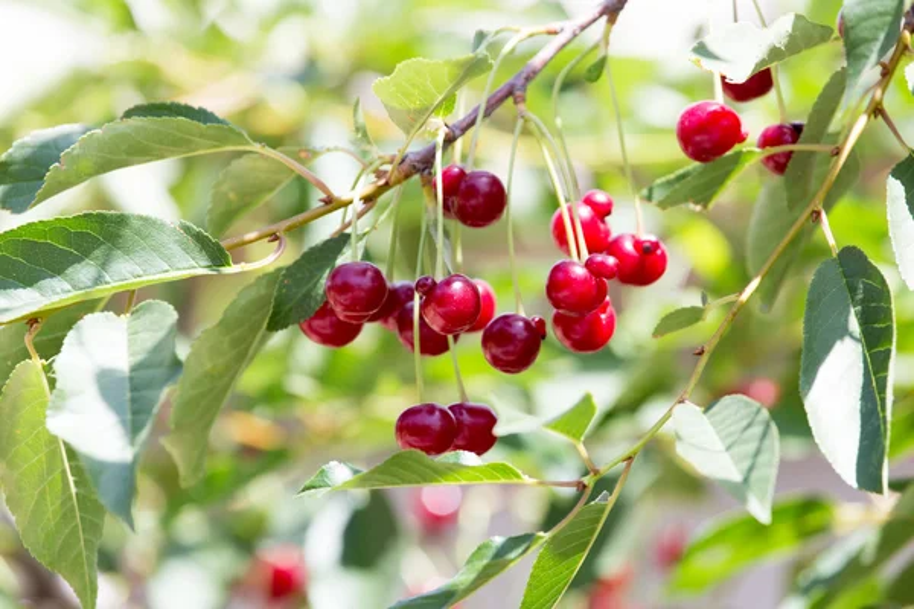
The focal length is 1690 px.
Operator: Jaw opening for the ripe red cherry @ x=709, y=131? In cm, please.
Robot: 1.8 cm
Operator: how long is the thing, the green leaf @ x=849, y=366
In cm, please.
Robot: 5.8 cm
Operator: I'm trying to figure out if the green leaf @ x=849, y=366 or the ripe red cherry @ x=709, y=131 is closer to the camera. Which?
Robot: the green leaf
